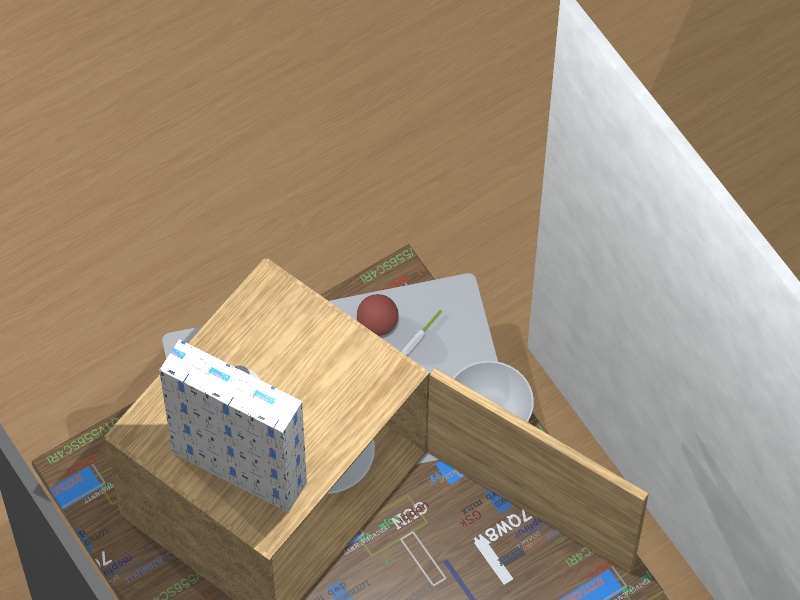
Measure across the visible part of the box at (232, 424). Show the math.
Real size ≈ 23.9 cm
Opposite edges: (162, 389), (305, 462)
Size in the image = sqrt((305 - 162)^2 + (462 - 389)^2) = 161 px
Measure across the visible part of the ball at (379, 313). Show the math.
Real size ≈ 6.3 cm
Opposite edges: (362, 302), (395, 324)
Size in the image = sqrt((395 - 362)^2 + (324 - 302)^2) = 40 px
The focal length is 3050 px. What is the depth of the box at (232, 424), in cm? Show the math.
Distance = focal length * real size / size in the image = 3050 * 23.9 / 161 = 452.8 cm
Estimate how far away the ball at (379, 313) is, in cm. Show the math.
Distance = focal length * real size / size in the image = 3050 * 6.3 / 40 = 480.4 cm
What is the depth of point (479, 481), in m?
4.749
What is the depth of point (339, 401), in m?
4.503
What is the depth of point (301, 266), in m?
5.736
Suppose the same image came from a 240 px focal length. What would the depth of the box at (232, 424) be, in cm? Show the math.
Distance = focal length * real size / size in the image = 240 * 23.9 / 161 = 35.6 cm
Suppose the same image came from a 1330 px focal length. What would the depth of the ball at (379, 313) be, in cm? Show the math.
Distance = focal length * real size / size in the image = 1330 * 6.3 / 40 = 209.5 cm
